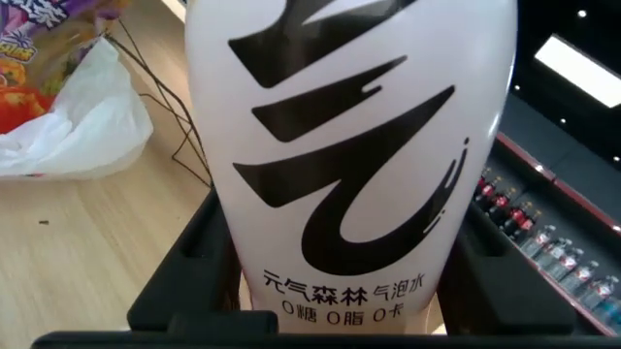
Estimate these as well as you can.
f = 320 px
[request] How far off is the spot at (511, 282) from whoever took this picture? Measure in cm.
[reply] 7.2 cm
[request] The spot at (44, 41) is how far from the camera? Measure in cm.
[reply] 24.8 cm
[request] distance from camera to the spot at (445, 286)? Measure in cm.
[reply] 9.0 cm
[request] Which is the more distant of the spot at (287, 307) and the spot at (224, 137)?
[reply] the spot at (287, 307)
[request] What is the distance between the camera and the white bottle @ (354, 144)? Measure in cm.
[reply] 5.6 cm
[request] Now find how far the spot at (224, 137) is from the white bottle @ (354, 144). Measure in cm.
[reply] 2.5 cm
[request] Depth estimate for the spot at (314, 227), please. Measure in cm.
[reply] 6.6 cm
